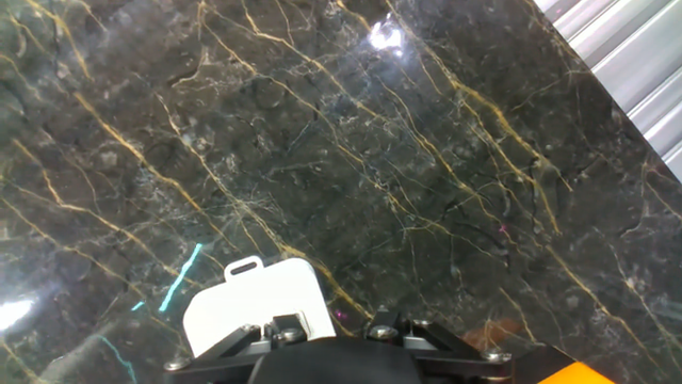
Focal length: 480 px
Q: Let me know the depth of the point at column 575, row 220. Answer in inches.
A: That's 12.4 in.
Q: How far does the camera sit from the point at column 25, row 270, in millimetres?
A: Looks like 269 mm.
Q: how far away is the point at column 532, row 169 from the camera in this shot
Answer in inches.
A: Depth: 12.2 in.
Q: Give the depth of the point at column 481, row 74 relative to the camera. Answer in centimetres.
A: 30.3 cm or so.
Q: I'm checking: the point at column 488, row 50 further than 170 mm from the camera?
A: Yes
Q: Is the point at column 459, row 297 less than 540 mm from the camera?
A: Yes
